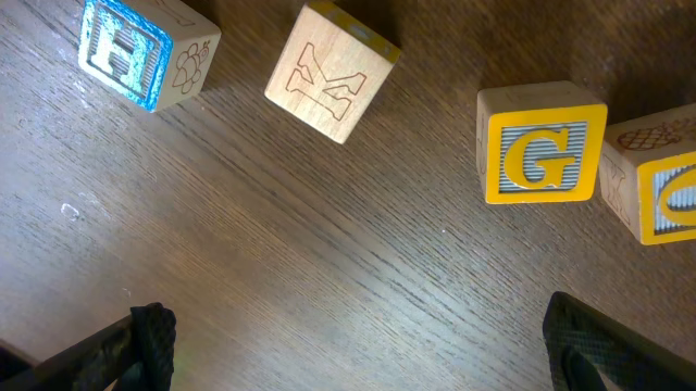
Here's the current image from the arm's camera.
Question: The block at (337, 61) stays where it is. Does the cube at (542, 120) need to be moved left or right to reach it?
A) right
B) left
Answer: B

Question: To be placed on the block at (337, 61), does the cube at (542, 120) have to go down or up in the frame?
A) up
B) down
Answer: A

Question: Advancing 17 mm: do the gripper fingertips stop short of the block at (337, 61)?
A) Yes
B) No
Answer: A

